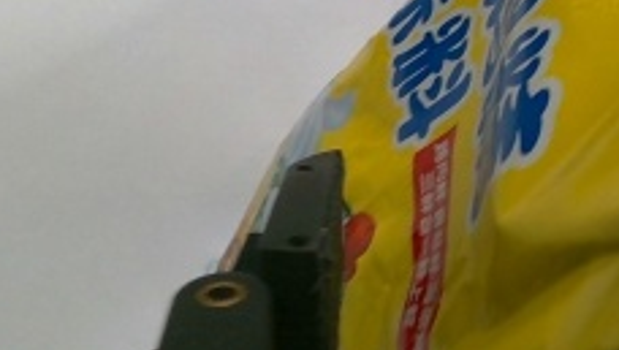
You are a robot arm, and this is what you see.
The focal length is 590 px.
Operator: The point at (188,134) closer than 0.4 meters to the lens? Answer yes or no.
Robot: Yes.
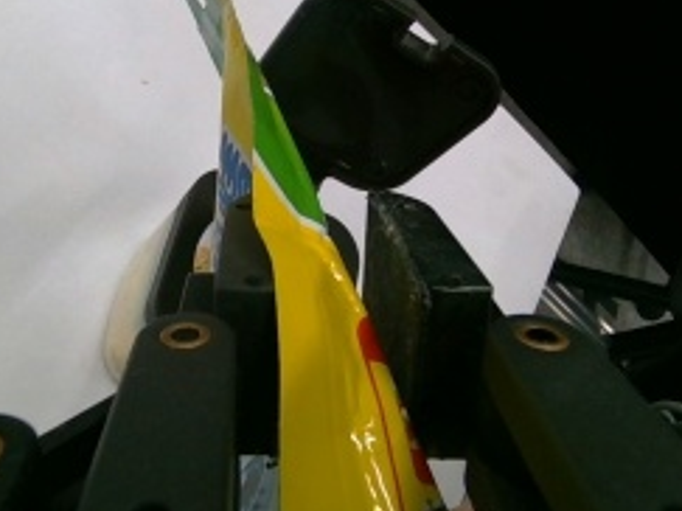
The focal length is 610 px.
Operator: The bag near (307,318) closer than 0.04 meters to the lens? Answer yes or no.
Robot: No.
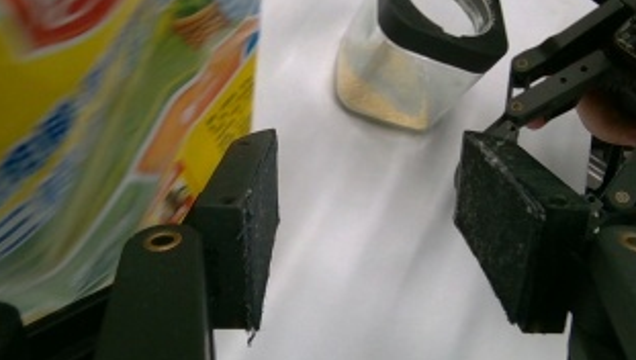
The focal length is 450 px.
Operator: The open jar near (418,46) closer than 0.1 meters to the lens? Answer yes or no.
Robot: No.
